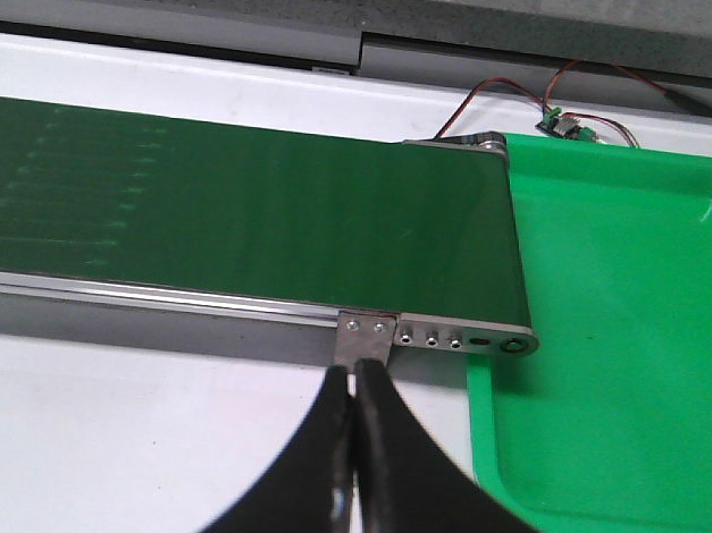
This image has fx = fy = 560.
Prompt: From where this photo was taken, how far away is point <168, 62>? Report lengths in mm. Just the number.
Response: 555

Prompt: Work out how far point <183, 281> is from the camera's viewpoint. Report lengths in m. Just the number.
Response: 0.313

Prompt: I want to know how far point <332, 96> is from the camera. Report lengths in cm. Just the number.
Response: 54.6

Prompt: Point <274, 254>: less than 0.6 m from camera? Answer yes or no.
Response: Yes

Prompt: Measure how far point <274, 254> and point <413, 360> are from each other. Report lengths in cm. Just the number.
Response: 11.9

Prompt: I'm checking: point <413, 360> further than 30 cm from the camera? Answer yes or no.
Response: Yes

